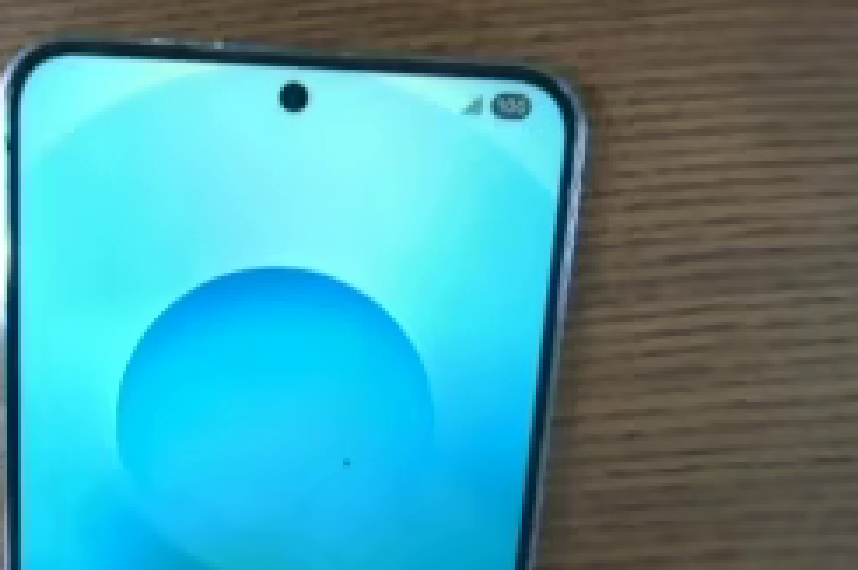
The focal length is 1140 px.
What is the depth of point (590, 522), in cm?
16.2
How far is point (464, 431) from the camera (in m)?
0.15
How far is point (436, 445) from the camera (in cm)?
15.0
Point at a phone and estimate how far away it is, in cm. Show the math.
Pixel: (292, 215)
Edges: (7, 537), (525, 559)
Span in pixels = √((525 - 7)² + (559 - 537)²) = 518 px
Physical span ≈ 7.0 cm
Depth = focal length × physical span / span in pixels = 1140 × 7.0 / 518 = 15.4 cm
